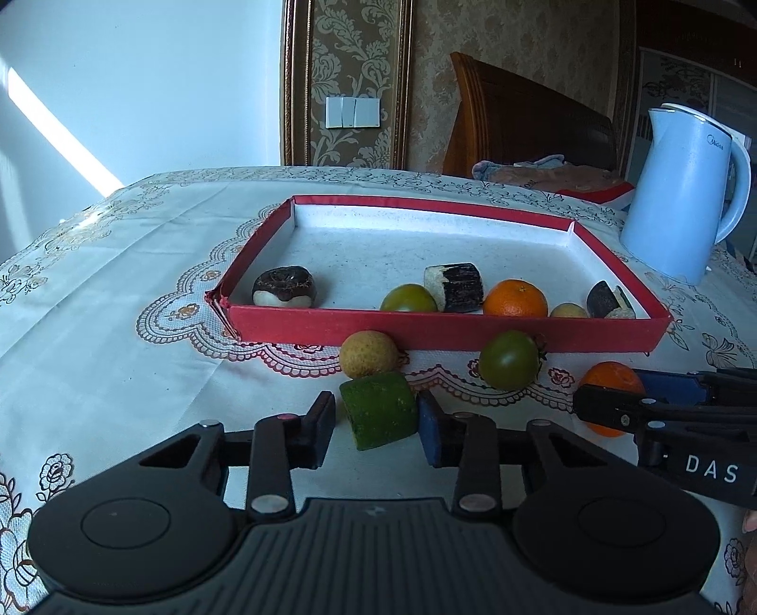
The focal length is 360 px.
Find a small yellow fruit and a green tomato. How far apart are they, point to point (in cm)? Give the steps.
Small yellow fruit: at (366, 353), depth: about 17.9 cm
Green tomato: at (508, 362), depth: about 17.7 cm
Gap in the image plane: about 7.5 cm
Depth gap = 17.9 - 17.7 = 0.2 cm
Straight-line distance = sqrt(gap in the image plane^2 + depth gap^2) = sqrt(7.5^2 + 0.2^2) = 7.5 cm
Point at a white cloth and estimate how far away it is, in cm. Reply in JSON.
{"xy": [117, 355], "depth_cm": 18.9}
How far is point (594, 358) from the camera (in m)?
0.21
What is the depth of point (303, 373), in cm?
19.4
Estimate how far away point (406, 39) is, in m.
0.83
